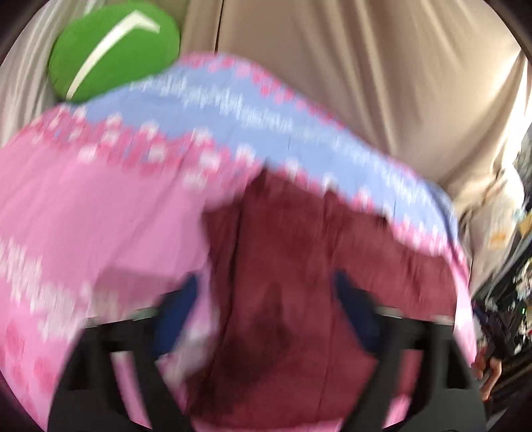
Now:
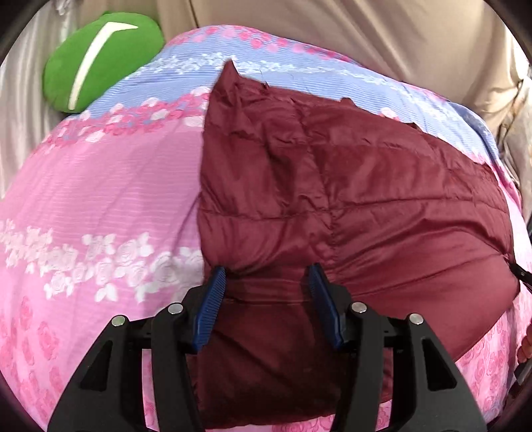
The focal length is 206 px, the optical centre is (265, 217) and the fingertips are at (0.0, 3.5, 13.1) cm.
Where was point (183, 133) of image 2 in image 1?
[179, 194]
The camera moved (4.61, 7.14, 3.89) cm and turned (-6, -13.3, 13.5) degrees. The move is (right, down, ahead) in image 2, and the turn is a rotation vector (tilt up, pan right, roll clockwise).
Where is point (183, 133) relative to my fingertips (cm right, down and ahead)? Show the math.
In image 1: (179, 194)
Lens distortion: too large to triangulate
Estimated depth ≈ 24.4 cm
Right of the camera ≈ -11.1 cm
Down from the camera ≈ -11.2 cm
From the fingertips = (right, down, depth) - fingertips = (-11.1, -11.2, 24.4) - (0.0, 3.5, 13.1) = (-11.1, -14.7, 11.3) cm
Between the fingers? no
